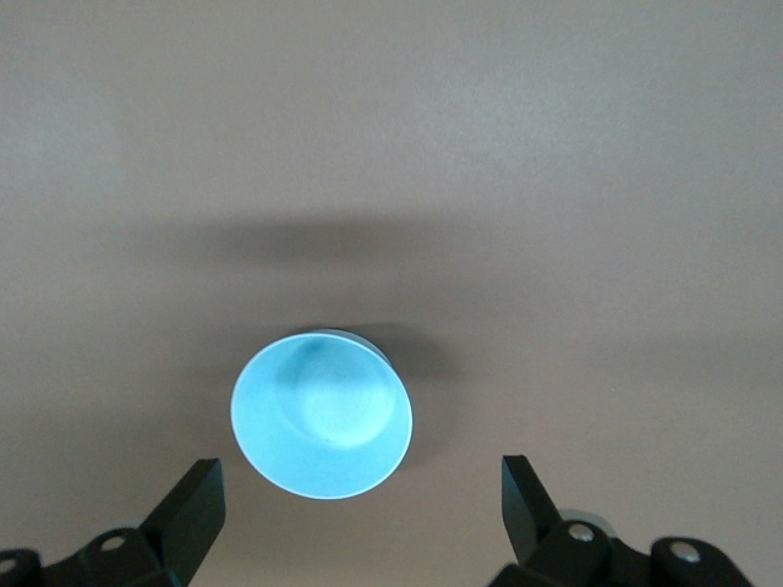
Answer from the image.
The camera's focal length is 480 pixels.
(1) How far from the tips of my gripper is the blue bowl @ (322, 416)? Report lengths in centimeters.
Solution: 19.9
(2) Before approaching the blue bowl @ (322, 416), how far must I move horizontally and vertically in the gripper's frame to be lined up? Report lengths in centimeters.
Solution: left: 4.2, down: 5.3
